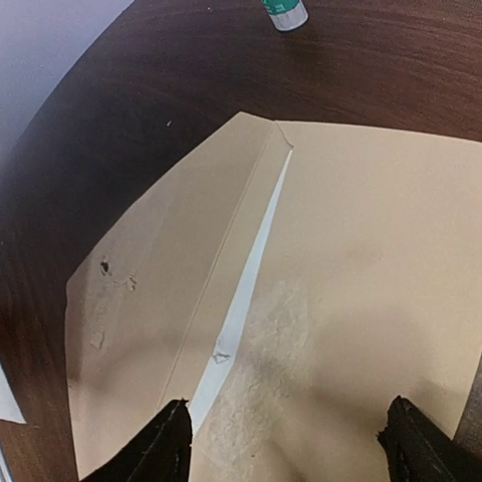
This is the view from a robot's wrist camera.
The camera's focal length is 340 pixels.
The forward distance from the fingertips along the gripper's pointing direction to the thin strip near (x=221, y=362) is 32 millimetres.
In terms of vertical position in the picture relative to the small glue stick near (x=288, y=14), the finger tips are further down.
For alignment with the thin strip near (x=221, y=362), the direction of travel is left.
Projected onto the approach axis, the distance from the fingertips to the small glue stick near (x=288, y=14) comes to 162 millimetres.
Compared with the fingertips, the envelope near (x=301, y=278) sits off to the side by 5 millimetres right.
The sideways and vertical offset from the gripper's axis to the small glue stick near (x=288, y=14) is 2 millimetres right and 143 millimetres up.
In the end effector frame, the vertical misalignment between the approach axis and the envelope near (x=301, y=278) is 23 millimetres up.
